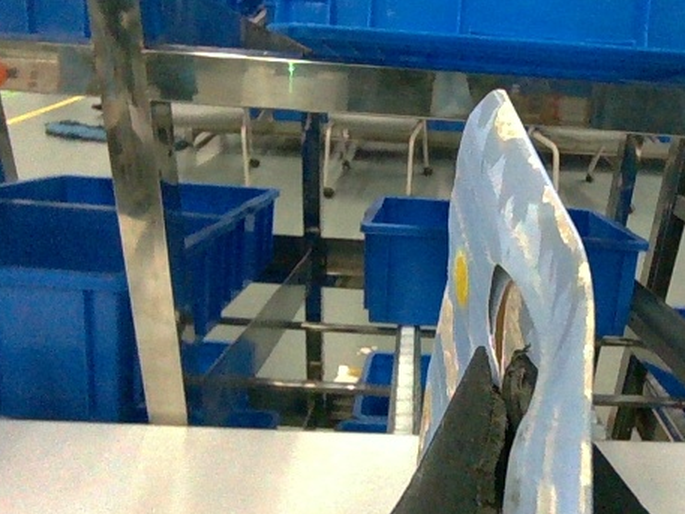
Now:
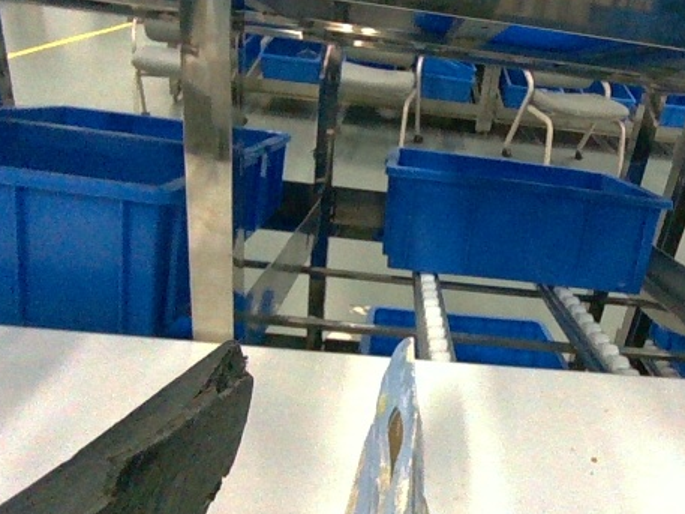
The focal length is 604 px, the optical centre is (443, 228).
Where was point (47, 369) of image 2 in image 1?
[4, 463]
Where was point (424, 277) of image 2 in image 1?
[405, 331]
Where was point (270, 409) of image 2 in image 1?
[214, 495]
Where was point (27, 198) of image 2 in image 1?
out of view
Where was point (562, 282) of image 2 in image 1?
hidden
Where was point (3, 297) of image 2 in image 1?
out of view
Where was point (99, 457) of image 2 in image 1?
on the gripper
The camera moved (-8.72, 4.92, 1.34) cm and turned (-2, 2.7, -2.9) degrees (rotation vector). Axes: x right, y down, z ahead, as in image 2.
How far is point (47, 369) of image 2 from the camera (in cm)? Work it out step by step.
In image 1: (4, 463)
Lens distortion: small
Corrected for the turn = (4, 463) rotated by (2, -2.7, 2.9) degrees = (-46, 424)
Shift in x = -46 - 47 = -93 px
Pixels from centre = -46 - 443 = -489 px
Depth = (focal length × move right - pixels from centre × move ahead) / shift = (604 × (-8.72) - (-489) × 1.34) / (-93) = (-5266.88 - (-655.26)) / (-93) = -4611.62 / (-93) = 49.6 cm
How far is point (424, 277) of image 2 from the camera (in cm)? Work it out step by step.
In image 1: (405, 331)
Lens distortion: small
Corrected for the turn = (405, 331) rotated by (2, -2.7, 2.9) degrees = (372, 307)
Shift in x = 372 - 424 = -52 px
Pixels from centre = 372 - 443 = -71 px
Depth = (focal length × move right - pixels from centre × move ahead) / shift = (604 × (-8.72) - (-71) × 1.34) / (-52) = (-5266.88 - (-95.14)) / (-52) = -5171.74 / (-52) = 99.5 cm
